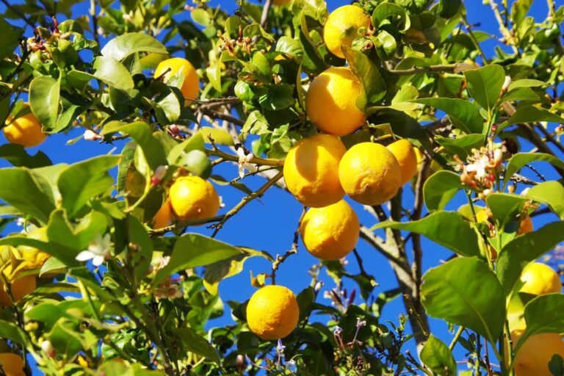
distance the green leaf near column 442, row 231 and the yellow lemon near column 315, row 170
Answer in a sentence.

The distance is about 0.191 m.

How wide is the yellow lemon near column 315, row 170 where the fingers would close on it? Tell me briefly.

Looks like 0.073 m.

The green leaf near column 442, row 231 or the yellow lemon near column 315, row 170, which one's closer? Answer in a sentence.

The green leaf is the nearer one.

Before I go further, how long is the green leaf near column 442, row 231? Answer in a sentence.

My estimate is 0.092 m.

